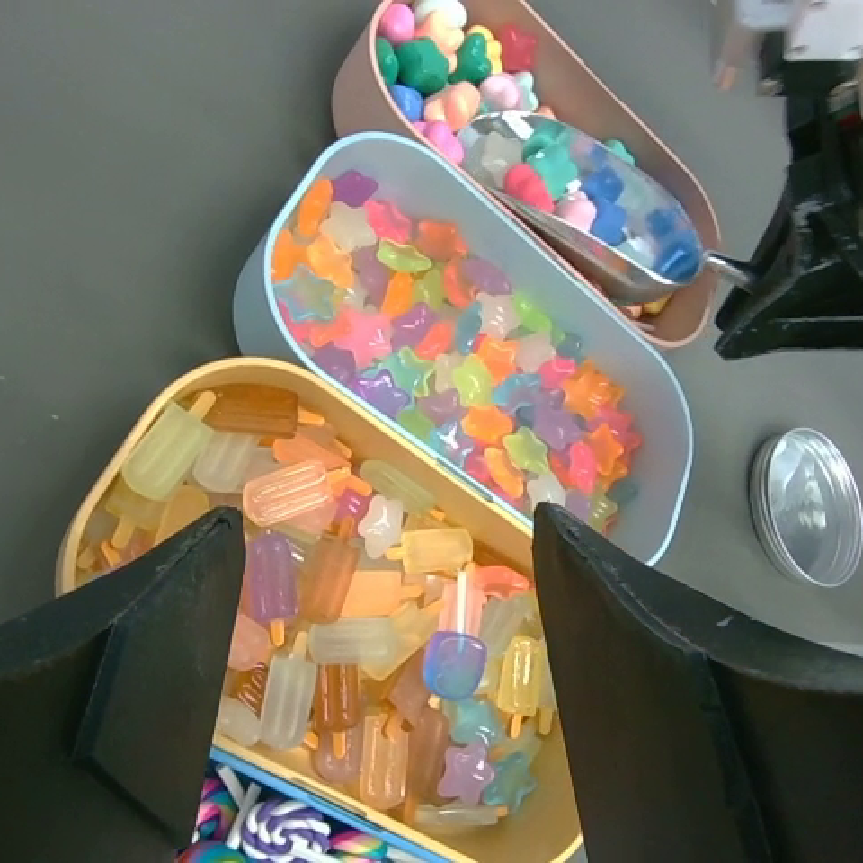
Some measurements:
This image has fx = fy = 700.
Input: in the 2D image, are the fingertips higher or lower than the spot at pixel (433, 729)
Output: Higher.
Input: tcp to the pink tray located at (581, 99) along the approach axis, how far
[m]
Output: Around 0.241 m.
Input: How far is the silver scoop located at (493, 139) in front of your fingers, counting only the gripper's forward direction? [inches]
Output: Around 7.9 in.
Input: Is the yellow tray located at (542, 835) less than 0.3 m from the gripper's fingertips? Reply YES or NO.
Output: YES.
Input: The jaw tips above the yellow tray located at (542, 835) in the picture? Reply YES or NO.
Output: YES.
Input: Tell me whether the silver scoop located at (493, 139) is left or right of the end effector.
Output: Right.
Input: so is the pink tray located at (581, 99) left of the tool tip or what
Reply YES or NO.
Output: NO.
